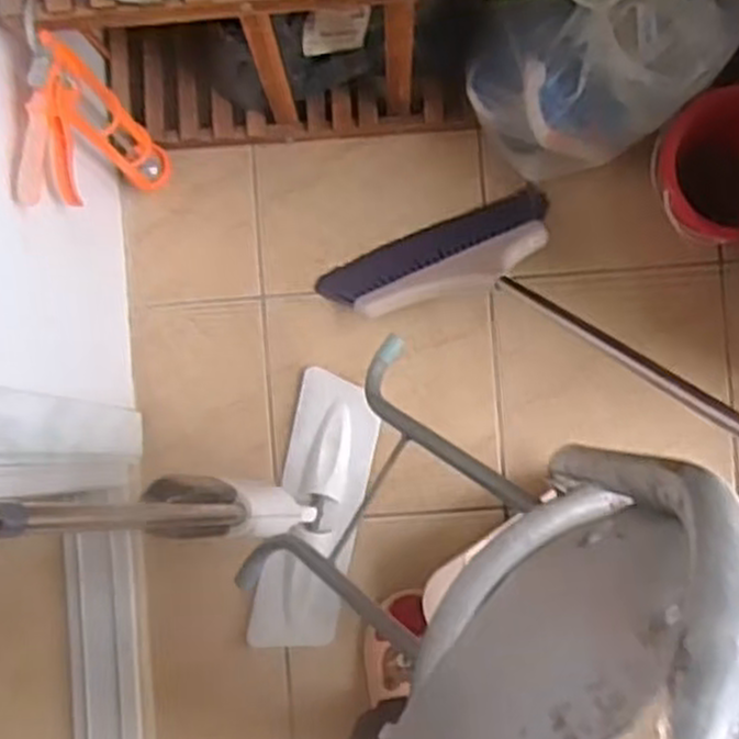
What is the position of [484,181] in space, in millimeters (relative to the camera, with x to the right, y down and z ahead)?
(153, -245, 1159)

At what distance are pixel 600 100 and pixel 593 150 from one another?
2.44 inches

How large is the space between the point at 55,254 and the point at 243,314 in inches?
11.65

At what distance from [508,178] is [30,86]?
0.580 m

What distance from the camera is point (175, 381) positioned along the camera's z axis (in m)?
1.216

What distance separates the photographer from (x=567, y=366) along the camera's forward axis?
1.098 m

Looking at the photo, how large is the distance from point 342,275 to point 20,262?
0.427 m

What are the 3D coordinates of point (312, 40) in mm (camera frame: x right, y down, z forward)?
(-69, -396, 1082)

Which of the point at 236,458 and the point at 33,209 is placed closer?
the point at 33,209

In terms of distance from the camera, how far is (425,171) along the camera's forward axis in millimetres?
1179

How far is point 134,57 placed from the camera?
1.220m

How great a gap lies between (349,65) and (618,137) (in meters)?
0.364

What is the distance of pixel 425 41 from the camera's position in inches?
44.14

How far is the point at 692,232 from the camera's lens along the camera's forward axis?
3.430 ft

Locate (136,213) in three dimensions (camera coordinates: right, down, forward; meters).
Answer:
(-0.324, -0.214, 1.227)

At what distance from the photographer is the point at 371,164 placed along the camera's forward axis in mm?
1188

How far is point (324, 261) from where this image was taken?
1185 millimetres

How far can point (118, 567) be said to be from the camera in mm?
1165

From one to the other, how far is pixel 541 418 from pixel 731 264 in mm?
298

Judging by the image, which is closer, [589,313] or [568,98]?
[568,98]

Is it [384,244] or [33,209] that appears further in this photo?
[384,244]
